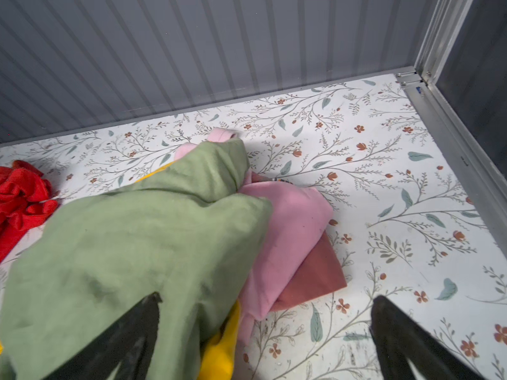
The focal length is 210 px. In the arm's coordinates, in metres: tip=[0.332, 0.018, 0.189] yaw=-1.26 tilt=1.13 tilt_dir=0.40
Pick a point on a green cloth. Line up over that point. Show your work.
Green cloth: pixel (170, 235)
Where the gripper would land: (292, 337)
Gap right in the picture ≈ -0.084 m
Gap up in the picture ≈ 0.059 m
Picture right, in the arm's axes = (cos(yaw), sin(yaw)) = (cos(-1.26), sin(-1.26)) = (0.306, -0.952)
Picture up, in the arm's axes = (-sin(yaw), cos(yaw)) = (0.952, 0.306)
Move = gap right · picture right + gap up · picture up = -0.084 · (0.306, -0.952) + 0.059 · (0.952, 0.306) = (0.030, 0.098) m
New position = tip + move = (0.332, 0.018) + (0.030, 0.098) = (0.362, 0.116) m
Distance to move = √(0.030² + 0.098²) = 0.102 m
Lined up to begin with (within 0.02 m)? 0.102 ≥ 0.02, so no
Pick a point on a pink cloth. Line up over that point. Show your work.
Pink cloth: pixel (303, 211)
Where the gripper would land: (292, 337)
Gap right in the picture ≈ 0.026 m
Gap up in the picture ≈ 0.116 m
Picture right, in the arm's axes = (cos(yaw), sin(yaw)) = (cos(-1.26), sin(-1.26)) = (0.306, -0.952)
Picture up, in the arm's axes = (-sin(yaw), cos(yaw)) = (0.952, 0.306)
Move = gap right · picture right + gap up · picture up = 0.026 · (0.306, -0.952) + 0.116 · (0.952, 0.306) = (0.118, 0.011) m
New position = tip + move = (0.332, 0.018) + (0.118, 0.011) = (0.450, 0.029) m
Distance to move = √(0.118² + 0.011²) = 0.119 m
Lined up to begin with (within 0.02 m)? 0.119 ≥ 0.02, so no
